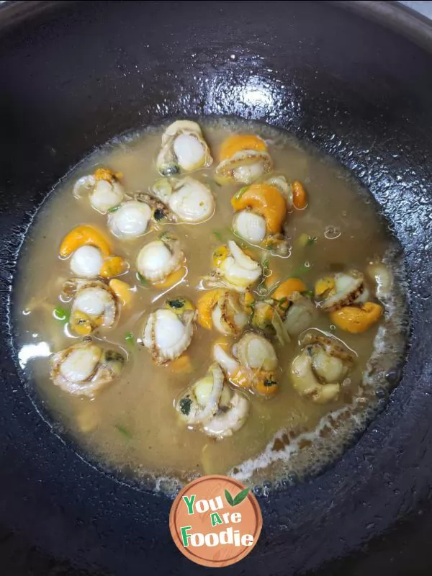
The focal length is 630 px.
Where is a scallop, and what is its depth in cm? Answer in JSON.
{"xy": [85, 368], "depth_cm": 35.7}
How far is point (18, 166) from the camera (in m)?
0.401
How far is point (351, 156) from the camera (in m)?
0.422
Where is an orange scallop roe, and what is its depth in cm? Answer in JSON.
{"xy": [263, 204], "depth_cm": 38.6}
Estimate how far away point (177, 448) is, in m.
0.357
